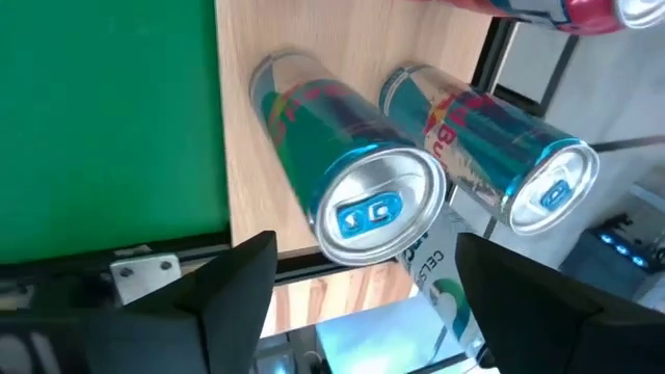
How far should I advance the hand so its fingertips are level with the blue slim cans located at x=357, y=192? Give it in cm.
1
